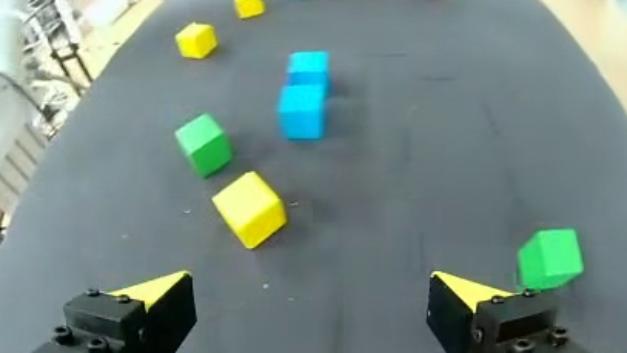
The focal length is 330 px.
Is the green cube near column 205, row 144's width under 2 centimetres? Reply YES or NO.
NO
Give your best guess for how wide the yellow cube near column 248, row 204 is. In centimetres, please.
3.2 centimetres
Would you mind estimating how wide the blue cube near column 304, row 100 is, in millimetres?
33 millimetres
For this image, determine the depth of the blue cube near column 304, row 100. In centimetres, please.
23.9 centimetres
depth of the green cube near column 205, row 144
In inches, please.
8.7 inches
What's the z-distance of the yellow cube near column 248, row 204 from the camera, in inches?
7.4 inches
